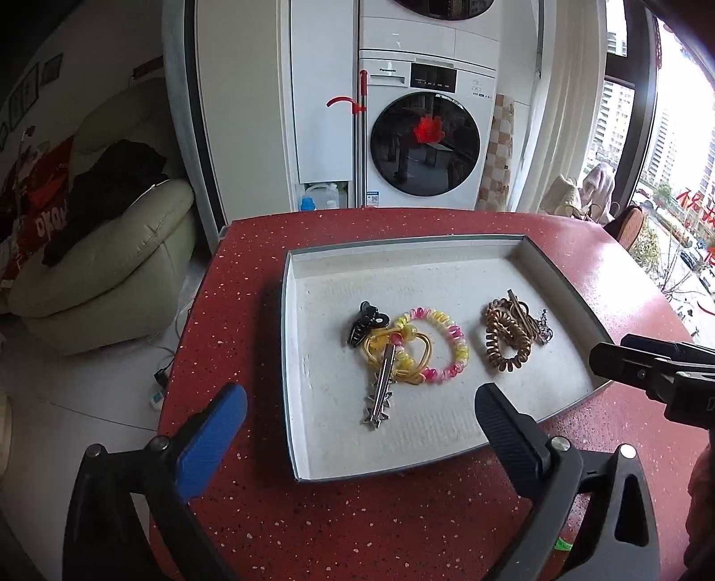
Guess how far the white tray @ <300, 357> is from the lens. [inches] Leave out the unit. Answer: 8.6
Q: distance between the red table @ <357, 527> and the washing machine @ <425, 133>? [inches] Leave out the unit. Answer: 48.4
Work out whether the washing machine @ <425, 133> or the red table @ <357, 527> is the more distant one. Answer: washing machine
